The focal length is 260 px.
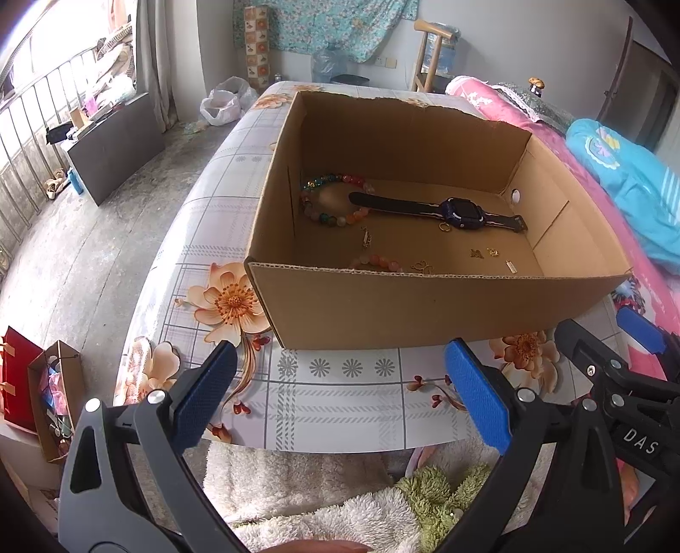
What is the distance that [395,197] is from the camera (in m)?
0.292

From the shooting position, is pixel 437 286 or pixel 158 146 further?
pixel 158 146

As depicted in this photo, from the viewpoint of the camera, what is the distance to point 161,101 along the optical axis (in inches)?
44.22

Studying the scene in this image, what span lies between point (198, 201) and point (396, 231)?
23.2cm

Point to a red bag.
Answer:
[17, 383]

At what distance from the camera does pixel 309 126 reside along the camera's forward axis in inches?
9.76

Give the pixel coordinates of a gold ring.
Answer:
(444, 227)

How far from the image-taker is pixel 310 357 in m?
0.189

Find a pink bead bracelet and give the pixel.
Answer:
(378,261)

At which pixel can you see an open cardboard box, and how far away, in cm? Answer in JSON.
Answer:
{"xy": [424, 306], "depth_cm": 13.1}

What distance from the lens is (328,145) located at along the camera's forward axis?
26.9 cm

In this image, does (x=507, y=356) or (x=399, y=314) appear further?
(x=507, y=356)

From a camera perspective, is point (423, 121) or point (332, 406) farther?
point (423, 121)

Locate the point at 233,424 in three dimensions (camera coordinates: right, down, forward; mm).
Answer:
(-78, 111, 152)

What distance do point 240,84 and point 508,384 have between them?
6.503ft

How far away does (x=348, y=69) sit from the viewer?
1.596m

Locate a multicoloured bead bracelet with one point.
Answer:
(330, 200)

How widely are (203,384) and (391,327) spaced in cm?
11.1

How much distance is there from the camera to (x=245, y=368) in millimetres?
177

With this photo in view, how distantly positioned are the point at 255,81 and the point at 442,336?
2.089 metres

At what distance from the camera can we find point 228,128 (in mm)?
1287

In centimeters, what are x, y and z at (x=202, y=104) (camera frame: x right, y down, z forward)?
(-85.6, -102.0, 119.1)

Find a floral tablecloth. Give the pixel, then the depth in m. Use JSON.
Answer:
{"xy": [332, 399], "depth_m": 0.171}
